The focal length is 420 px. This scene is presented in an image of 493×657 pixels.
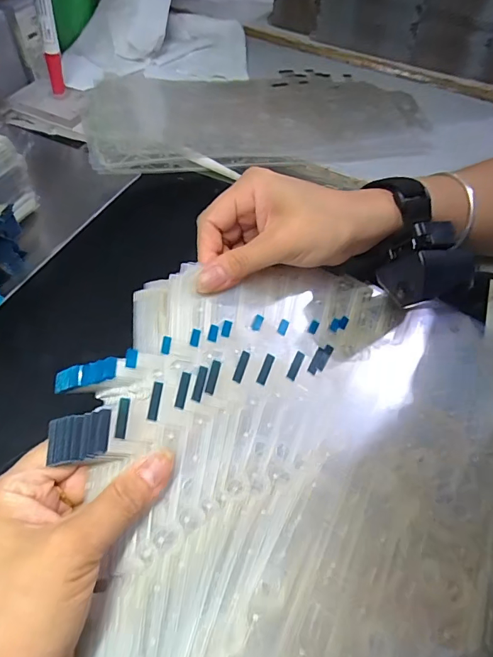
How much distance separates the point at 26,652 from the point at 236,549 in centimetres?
9.5

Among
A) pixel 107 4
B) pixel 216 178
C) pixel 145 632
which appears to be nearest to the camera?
pixel 145 632

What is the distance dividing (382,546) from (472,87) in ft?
1.887

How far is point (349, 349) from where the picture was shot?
0.927 feet

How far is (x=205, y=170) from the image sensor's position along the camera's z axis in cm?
40.3

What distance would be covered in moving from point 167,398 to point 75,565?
0.284 ft

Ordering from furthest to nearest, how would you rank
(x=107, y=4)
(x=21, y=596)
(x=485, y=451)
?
(x=107, y=4)
(x=485, y=451)
(x=21, y=596)

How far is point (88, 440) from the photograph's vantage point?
0.665 feet

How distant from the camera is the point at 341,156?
0.441 m

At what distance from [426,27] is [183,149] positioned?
0.384 meters

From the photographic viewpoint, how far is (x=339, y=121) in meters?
0.479

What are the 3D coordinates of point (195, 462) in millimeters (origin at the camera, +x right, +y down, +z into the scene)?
(-27, 69, 221)

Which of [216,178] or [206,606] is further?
[216,178]

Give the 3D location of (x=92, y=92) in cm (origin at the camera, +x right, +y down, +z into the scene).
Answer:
(-17.6, -27.0, 44.9)

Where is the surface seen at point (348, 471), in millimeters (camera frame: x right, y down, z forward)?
(56, 79, 243)

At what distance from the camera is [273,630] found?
7.66 inches

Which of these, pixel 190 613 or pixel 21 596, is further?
pixel 190 613

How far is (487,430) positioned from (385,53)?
0.537 m

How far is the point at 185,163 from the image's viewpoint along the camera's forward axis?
401 mm

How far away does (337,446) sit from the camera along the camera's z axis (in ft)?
0.815

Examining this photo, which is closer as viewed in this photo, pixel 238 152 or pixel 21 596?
pixel 21 596

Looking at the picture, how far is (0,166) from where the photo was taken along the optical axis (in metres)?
0.284

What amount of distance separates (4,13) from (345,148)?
1.268 ft
